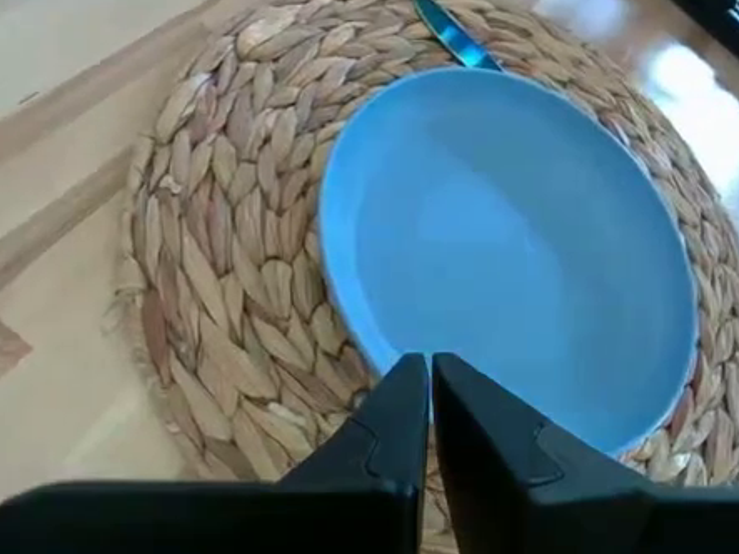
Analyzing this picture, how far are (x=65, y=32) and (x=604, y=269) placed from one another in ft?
0.980

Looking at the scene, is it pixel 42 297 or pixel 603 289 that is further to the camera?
pixel 603 289

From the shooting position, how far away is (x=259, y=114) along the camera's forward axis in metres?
0.269

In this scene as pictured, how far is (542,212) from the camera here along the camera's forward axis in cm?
29.6

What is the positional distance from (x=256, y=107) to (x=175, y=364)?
134 millimetres

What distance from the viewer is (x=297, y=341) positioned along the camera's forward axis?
0.230m

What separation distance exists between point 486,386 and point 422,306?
0.163 metres

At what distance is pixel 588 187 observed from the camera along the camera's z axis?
0.301 metres

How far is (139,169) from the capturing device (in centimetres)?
24.0

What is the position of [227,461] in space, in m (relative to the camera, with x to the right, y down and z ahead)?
(-0.054, 0.071, 0.205)

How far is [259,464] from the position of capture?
0.206 meters

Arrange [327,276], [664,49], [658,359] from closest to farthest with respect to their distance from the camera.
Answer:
[327,276] < [658,359] < [664,49]

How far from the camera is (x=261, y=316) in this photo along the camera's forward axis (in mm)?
229

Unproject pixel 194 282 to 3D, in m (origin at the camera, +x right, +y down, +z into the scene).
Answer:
(-0.073, 0.003, 0.225)

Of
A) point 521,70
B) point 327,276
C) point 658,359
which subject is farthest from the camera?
point 521,70

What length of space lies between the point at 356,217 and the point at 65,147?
0.437ft

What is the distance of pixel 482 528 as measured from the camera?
0.219 feet

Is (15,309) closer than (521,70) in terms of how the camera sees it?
Yes

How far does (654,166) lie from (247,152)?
0.268 meters

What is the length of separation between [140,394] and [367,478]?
0.178 m

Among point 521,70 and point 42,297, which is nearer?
point 42,297

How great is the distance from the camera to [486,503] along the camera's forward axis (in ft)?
0.213

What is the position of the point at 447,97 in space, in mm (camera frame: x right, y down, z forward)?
(41, -93, 282)
